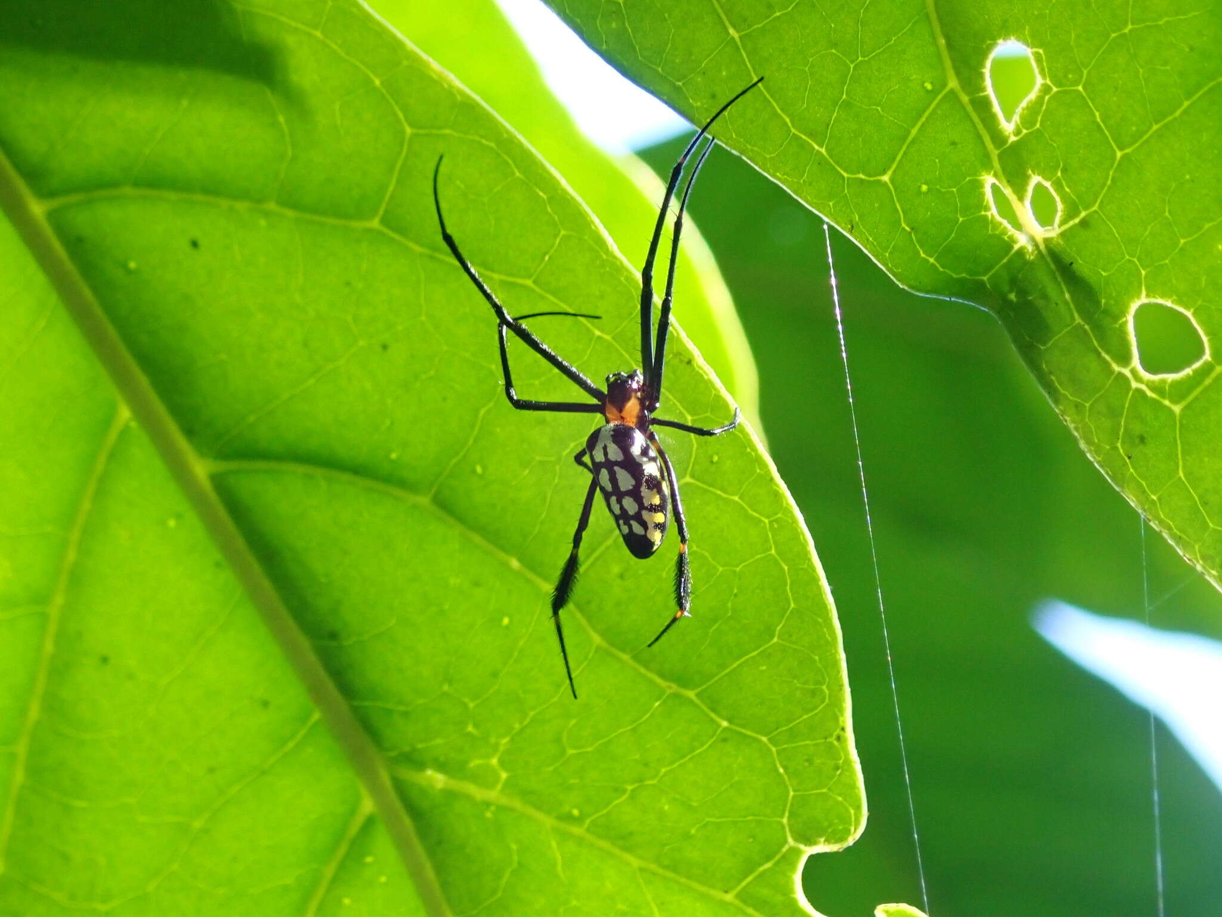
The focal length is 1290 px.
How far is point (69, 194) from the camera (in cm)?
15.5
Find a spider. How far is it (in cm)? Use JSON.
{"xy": [619, 405], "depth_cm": 22.9}
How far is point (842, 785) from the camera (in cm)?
18.0
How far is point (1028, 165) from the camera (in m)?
0.165
